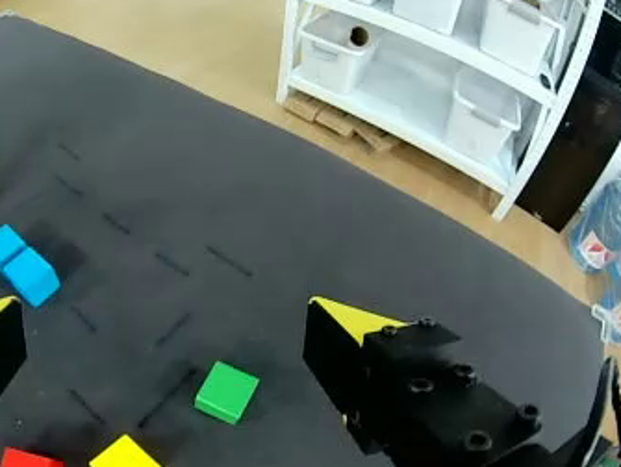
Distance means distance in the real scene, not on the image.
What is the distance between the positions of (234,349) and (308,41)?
4.765 feet

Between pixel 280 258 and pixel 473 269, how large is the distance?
195 millimetres

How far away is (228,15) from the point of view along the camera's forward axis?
225.3cm

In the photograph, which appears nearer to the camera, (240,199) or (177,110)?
(240,199)

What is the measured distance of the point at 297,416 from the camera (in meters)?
0.256

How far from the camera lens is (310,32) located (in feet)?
4.721

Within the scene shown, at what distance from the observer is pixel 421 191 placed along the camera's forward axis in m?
1.518

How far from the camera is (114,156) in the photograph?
1.197 ft

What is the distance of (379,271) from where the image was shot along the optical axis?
34.6 cm

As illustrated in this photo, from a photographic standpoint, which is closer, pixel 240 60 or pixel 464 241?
pixel 464 241

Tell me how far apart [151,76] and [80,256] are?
0.294 m

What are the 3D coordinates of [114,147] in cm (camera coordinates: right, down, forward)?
(-20.7, -9.0, 37.2)

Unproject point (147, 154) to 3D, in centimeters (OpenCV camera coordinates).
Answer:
(-16.8, -8.1, 37.6)

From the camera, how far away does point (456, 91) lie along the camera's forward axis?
1.342 meters

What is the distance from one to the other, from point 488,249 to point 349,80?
1273 millimetres

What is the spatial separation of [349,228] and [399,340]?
0.936 ft

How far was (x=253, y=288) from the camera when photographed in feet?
1.019

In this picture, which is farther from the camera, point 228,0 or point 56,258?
point 228,0

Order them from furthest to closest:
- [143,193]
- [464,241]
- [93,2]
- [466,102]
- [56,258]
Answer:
[93,2], [466,102], [464,241], [143,193], [56,258]

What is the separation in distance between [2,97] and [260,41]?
193.8 centimetres

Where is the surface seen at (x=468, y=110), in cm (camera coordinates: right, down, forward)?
(61.6, -41.3, 133.8)

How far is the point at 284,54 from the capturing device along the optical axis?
1.554m

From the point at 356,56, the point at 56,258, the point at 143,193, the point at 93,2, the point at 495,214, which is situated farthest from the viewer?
the point at 93,2
